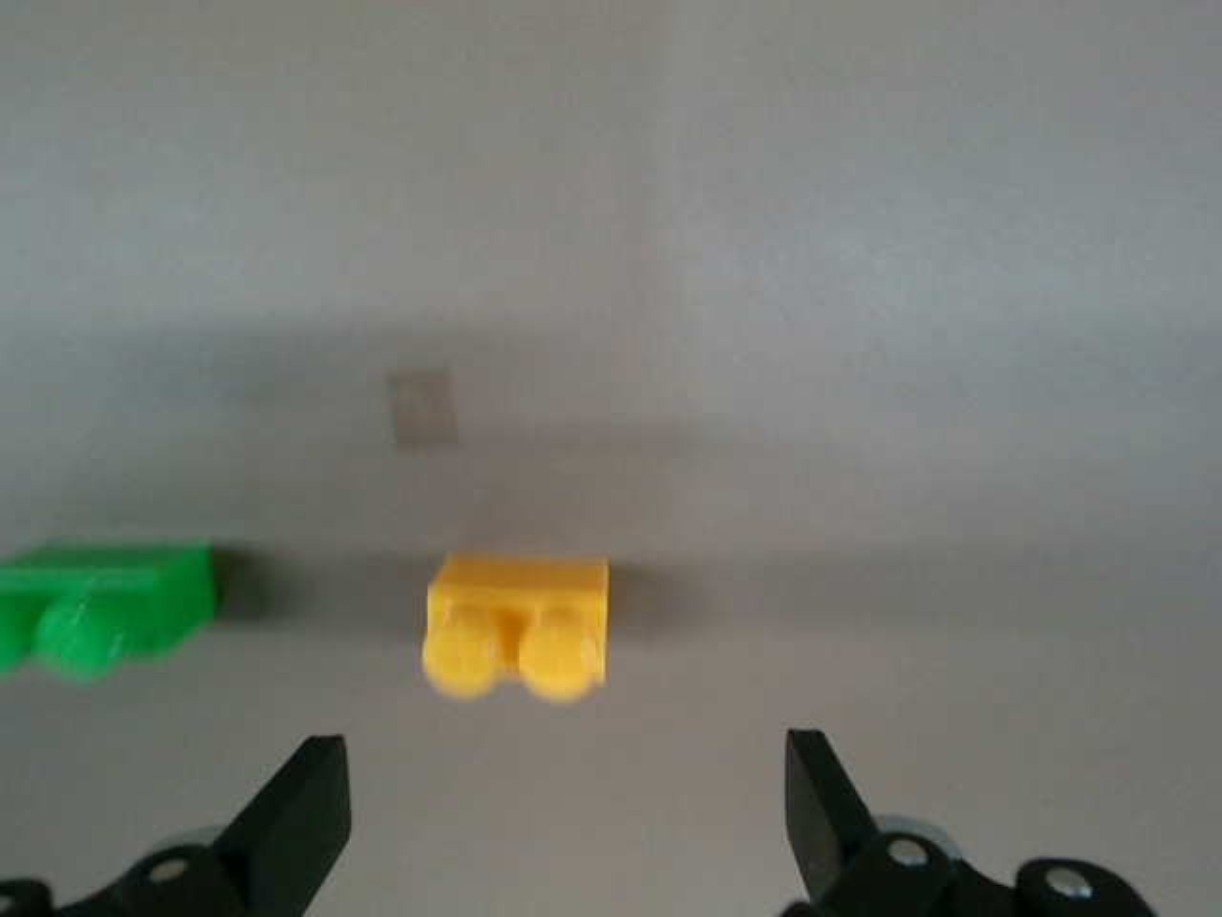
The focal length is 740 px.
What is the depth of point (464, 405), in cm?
27.9
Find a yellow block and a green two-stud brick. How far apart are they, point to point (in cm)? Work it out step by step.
Yellow block: at (514, 623), depth ≈ 26.1 cm
Green two-stud brick: at (105, 604), depth ≈ 24.1 cm
Difference in the image plane ≈ 13.2 cm
Depth difference = 26.1 - 24.1 = 2.0 cm
Straight-line distance = √(difference in the image plane² + depth difference²) = √(13.2² + 2.0²) = 13.4 cm
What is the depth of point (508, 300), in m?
0.27
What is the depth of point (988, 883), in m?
0.10
